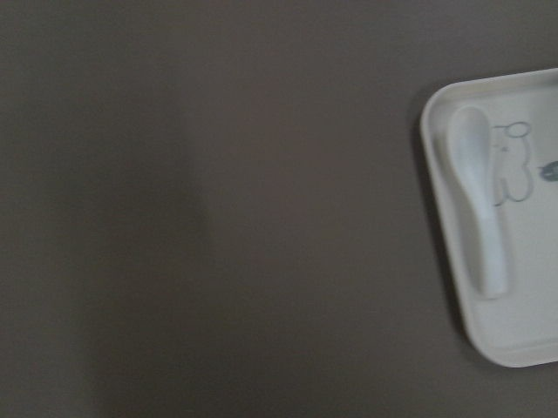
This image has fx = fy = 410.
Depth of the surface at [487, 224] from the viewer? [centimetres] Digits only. 30.6
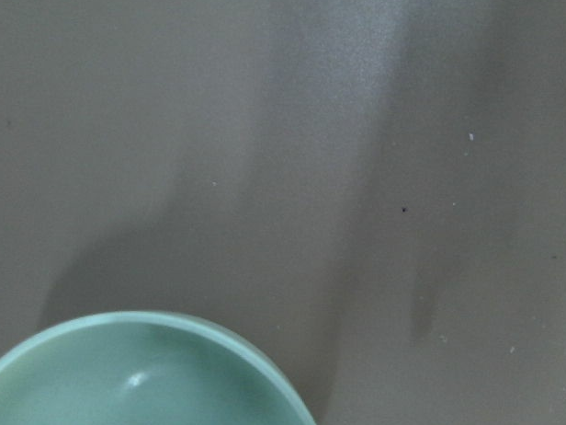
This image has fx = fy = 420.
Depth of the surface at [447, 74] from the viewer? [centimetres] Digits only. 18.9
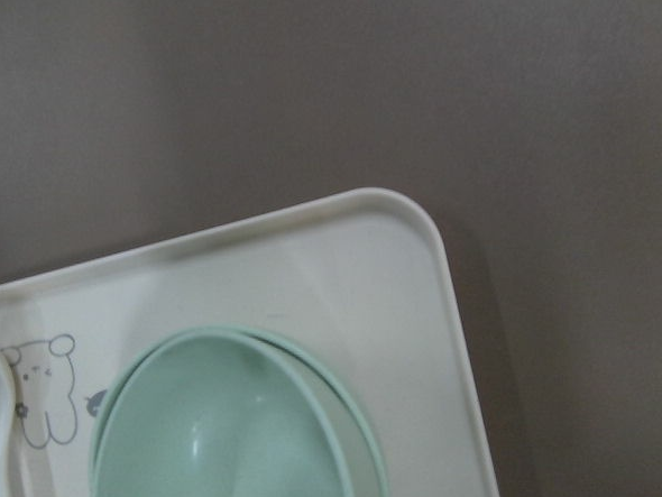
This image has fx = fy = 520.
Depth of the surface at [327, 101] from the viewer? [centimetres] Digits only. 25.5
